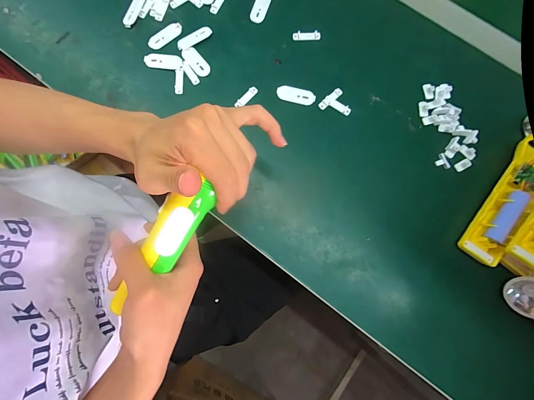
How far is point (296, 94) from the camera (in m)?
0.35
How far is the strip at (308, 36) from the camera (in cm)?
37.2
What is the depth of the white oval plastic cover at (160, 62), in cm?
36.3
